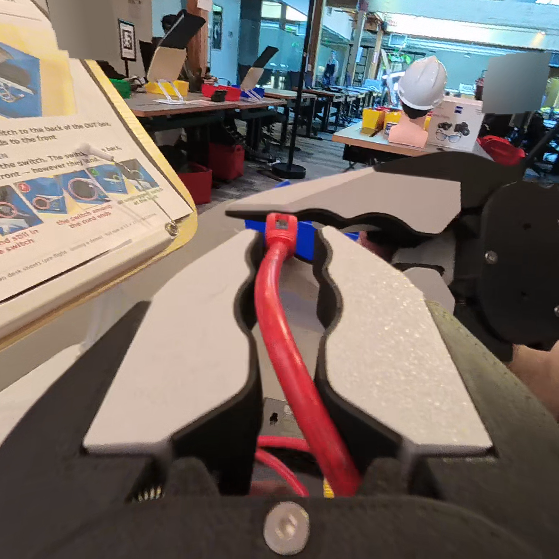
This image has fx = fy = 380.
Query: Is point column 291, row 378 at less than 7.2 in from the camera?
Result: Yes.
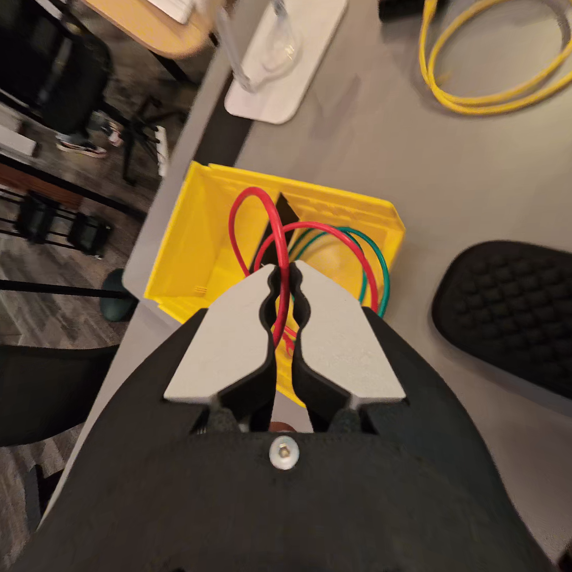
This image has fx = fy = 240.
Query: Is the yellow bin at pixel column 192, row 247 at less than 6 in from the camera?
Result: No.
